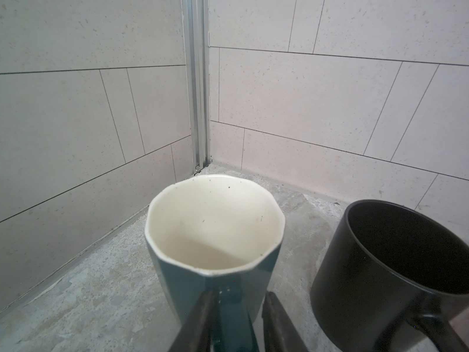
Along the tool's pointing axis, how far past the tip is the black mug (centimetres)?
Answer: 2.3 cm
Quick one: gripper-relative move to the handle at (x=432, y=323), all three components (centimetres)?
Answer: 11.0 cm to the right, then 2.4 cm down, then 0.3 cm forward
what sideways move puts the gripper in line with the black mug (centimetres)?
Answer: 8.6 cm to the right
